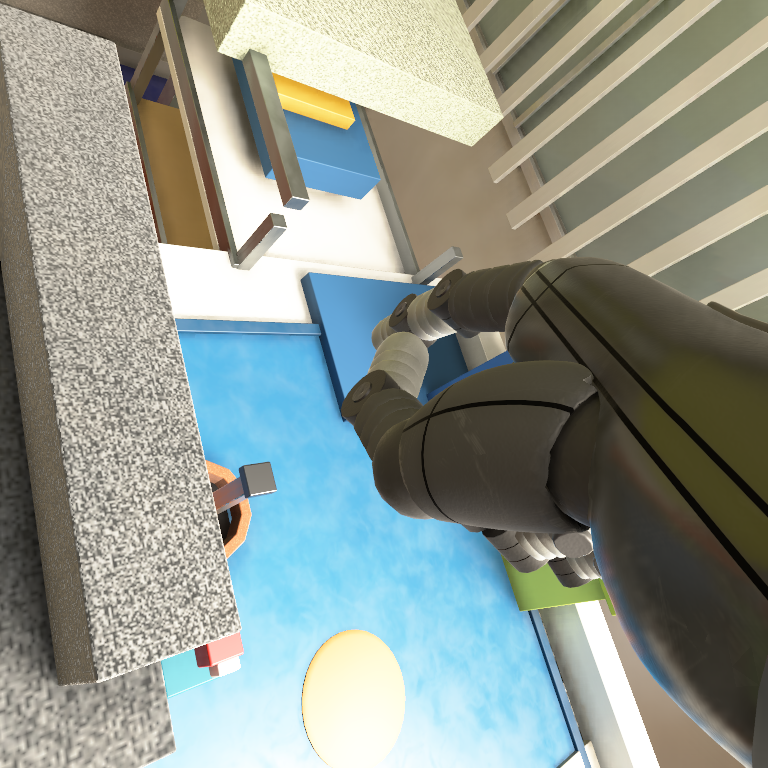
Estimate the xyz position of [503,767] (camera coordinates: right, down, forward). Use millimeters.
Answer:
(176, 565, 869)

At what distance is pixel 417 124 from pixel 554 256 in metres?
0.60

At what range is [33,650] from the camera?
34.3 cm

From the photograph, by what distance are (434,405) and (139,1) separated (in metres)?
1.99

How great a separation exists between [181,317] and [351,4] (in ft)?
1.94

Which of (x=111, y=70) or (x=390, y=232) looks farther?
(x=390, y=232)

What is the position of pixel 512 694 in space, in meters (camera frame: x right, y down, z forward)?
(0.204, 0.492, 0.934)

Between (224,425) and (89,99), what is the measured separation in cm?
45.8

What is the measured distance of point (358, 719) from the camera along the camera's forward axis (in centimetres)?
75.0

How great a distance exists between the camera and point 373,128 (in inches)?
87.95

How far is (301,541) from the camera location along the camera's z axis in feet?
2.63

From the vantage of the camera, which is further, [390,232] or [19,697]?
[390,232]

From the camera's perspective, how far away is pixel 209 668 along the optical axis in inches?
17.57

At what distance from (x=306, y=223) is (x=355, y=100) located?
0.23 metres

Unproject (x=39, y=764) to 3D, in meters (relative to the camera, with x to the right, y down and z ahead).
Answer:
(-0.190, 0.210, 0.325)

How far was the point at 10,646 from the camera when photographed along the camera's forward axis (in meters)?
0.34

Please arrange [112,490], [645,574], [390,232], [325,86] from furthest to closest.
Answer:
[390,232], [325,86], [112,490], [645,574]

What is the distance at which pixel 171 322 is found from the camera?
15.37 inches

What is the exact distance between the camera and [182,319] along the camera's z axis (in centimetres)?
80.9

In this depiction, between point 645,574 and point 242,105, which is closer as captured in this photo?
point 645,574

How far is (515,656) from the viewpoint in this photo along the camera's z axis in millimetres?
969

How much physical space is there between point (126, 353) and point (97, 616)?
0.15 m

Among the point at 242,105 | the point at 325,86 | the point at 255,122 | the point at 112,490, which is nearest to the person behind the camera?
the point at 112,490
